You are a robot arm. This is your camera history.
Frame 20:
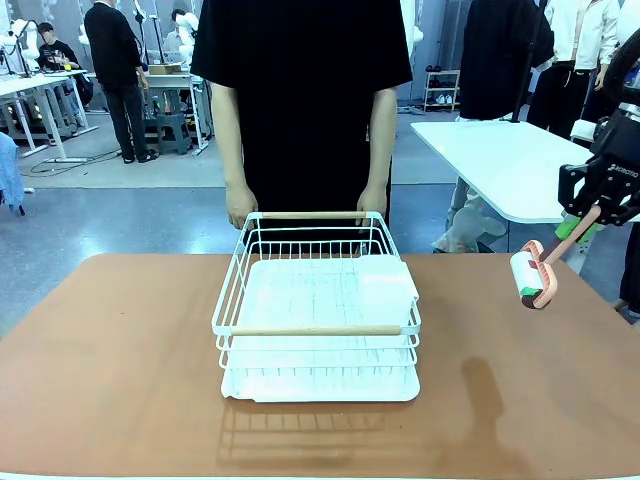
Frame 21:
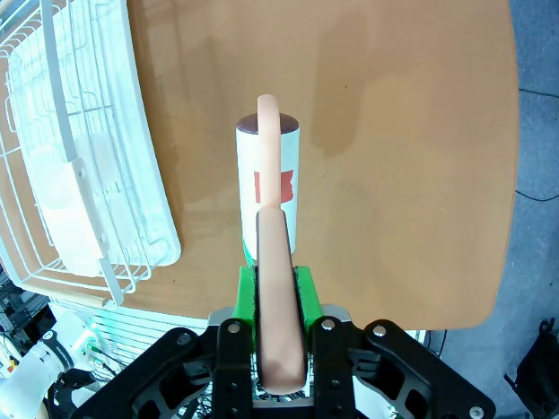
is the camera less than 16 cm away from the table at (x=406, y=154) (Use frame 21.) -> No
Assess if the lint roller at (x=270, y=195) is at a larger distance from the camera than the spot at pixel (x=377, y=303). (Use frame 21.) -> No
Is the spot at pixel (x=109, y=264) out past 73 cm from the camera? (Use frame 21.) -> No
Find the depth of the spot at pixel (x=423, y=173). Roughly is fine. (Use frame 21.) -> 34 cm
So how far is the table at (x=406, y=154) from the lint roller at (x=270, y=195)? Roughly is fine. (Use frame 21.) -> 21 cm
